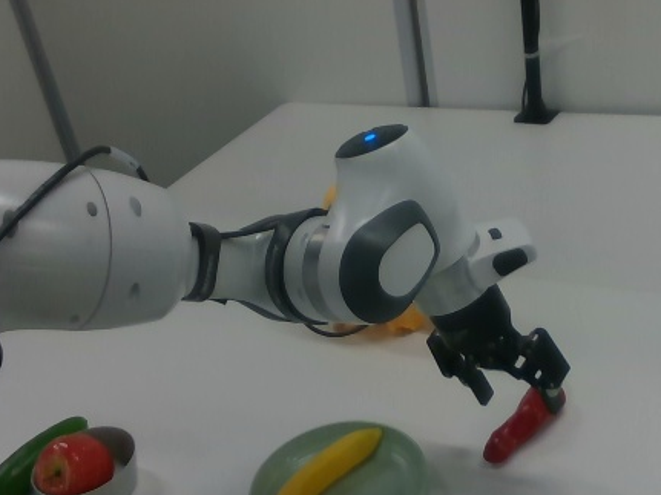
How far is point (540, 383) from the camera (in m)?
0.925
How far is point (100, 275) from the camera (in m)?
0.584
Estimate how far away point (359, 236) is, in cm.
76.1
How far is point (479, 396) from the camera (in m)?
1.009
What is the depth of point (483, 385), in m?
1.014
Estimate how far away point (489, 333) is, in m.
0.897
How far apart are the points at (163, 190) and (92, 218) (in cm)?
7.0
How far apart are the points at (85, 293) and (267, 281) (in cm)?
24.9
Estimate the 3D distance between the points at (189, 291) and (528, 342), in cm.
32.7
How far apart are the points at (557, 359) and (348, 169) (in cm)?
28.7
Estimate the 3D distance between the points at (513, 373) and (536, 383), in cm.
2.5
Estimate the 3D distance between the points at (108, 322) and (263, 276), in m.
0.223
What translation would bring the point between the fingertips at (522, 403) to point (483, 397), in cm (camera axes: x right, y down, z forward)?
-3.9, -0.4, 2.2
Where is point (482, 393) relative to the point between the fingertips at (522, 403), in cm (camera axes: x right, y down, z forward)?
-4.1, -1.0, 2.0
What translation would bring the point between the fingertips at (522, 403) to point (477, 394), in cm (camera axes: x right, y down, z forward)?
-4.6, -0.9, 1.4
